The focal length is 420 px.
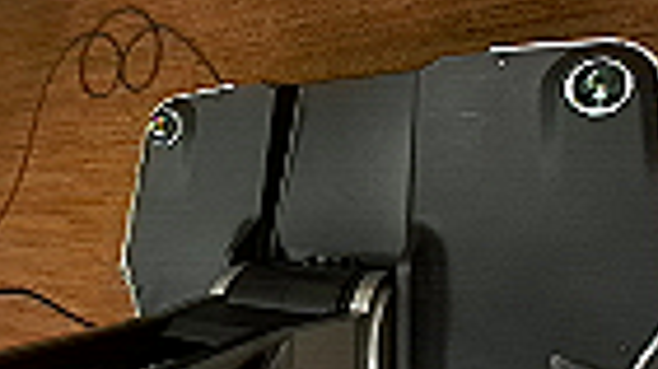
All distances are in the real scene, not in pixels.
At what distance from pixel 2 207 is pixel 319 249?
113.8 centimetres

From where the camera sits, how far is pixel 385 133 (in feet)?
1.697

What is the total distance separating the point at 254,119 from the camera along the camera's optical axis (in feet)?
1.843

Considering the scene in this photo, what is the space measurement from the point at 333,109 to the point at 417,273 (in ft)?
0.830

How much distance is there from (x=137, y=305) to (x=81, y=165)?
65.5cm

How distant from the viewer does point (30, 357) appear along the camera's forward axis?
211 mm

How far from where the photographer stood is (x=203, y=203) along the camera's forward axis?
57.2 cm

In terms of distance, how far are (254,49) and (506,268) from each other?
710 millimetres

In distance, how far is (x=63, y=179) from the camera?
3.686ft

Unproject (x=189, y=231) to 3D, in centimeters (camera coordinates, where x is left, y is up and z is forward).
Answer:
(18.5, -6.2, 57.3)

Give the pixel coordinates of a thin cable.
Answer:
(91, 58)

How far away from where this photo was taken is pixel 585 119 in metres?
0.385

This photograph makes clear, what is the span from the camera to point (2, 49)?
1307 millimetres

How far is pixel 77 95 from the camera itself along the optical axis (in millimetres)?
1137

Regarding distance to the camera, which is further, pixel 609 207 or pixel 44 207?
pixel 44 207

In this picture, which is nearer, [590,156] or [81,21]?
[590,156]

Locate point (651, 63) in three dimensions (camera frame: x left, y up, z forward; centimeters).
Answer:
(-29.6, 11.2, 36.9)

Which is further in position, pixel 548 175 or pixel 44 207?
pixel 44 207
